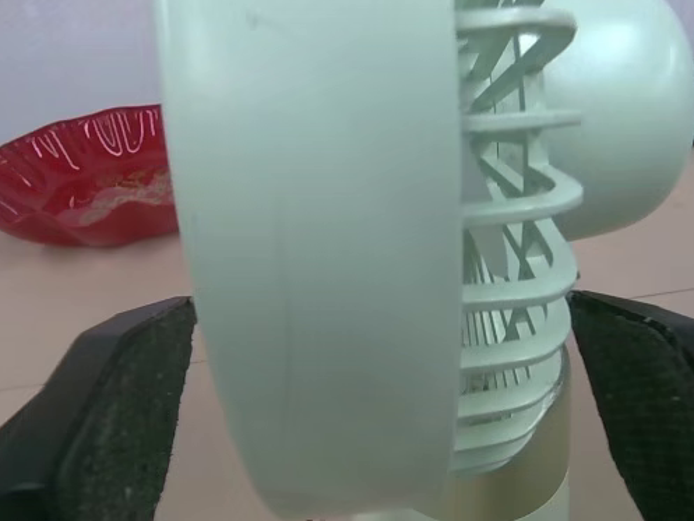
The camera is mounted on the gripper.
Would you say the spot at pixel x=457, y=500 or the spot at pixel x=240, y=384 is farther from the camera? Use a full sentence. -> Comparing the spot at pixel x=457, y=500 with the spot at pixel x=240, y=384, the object at greater depth is the spot at pixel x=457, y=500.
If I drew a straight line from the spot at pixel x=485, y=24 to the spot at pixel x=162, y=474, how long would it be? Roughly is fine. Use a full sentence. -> The distance of the spot at pixel x=485, y=24 from the spot at pixel x=162, y=474 is about 8 cm.
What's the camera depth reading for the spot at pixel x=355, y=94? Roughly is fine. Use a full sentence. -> By my estimate, the spot at pixel x=355, y=94 is 5 cm from the camera.
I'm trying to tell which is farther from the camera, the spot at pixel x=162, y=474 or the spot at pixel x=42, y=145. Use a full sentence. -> In this photo, of the spot at pixel x=162, y=474 and the spot at pixel x=42, y=145, the more distant one is the spot at pixel x=42, y=145.
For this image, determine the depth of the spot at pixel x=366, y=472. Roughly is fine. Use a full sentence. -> In camera coordinates, the spot at pixel x=366, y=472 has a depth of 7 cm.
